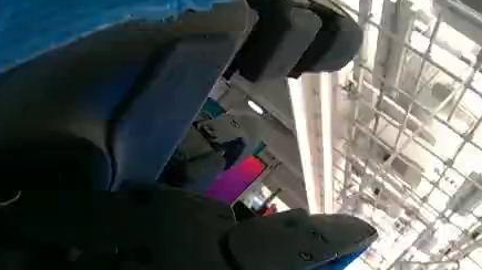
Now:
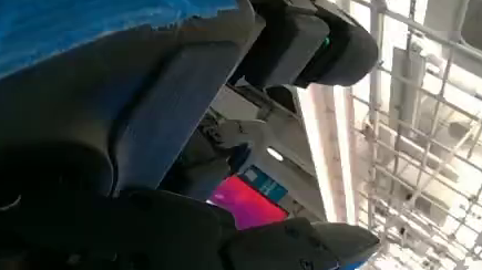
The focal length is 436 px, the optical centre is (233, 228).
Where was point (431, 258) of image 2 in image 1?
[402, 219]
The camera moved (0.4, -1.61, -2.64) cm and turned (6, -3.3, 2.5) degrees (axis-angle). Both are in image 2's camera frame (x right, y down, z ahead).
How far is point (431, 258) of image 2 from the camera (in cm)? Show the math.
Same point in image 1: (402, 219)
Lens distortion: small
With the camera's turn undone = (402, 219) rotated by (-6, 3.3, -2.5) degrees = (432, 257)
Parallax in x = 432 − 431 = 1 px, too small to triangulate
Depth by eye ≈ 434.9 cm
